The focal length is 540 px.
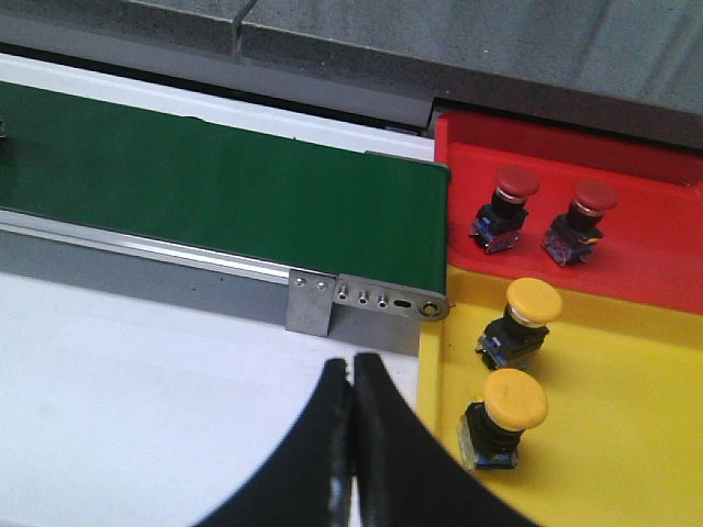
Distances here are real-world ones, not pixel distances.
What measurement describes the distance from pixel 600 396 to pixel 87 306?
39.2 centimetres

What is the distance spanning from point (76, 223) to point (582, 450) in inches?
15.05

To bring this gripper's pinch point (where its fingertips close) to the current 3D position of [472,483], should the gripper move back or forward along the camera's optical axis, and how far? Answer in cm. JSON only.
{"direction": "back", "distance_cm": 4.8}

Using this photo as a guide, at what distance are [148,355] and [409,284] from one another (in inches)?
7.60

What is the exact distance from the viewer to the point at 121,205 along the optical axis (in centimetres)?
39.3

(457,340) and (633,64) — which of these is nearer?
(457,340)

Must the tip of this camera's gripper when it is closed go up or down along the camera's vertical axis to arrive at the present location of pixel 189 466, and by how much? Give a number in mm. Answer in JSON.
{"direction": "down", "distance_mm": 102}

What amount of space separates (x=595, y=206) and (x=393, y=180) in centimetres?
16.9

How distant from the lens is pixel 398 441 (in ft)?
0.26

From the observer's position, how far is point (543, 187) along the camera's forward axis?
590 mm

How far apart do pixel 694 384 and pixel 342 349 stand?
0.28 m

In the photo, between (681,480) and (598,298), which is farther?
(598,298)

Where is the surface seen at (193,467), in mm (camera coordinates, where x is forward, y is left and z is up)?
(339, 96, -134)

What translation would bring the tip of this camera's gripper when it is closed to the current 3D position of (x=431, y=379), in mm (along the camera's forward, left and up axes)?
(258, -54, -57)

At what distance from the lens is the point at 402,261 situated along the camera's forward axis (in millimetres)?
389

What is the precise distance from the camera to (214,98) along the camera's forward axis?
0.64 m

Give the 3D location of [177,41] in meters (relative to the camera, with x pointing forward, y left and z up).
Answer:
(0.599, 0.188, 0.231)

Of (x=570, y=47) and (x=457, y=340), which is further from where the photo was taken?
(x=570, y=47)

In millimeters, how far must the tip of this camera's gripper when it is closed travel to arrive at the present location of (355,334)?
311

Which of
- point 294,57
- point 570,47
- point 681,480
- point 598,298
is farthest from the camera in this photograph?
point 570,47

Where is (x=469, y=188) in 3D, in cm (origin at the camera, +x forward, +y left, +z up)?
(57.1, -12.8, 6.6)

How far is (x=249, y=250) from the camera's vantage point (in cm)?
37.7

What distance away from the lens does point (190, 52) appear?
2.009 feet

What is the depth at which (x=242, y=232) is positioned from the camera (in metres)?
0.39

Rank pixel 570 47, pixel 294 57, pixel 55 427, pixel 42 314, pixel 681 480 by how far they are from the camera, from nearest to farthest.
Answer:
pixel 55 427 < pixel 681 480 < pixel 42 314 < pixel 294 57 < pixel 570 47

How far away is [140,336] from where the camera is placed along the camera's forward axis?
401 mm

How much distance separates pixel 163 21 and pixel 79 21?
10.0cm
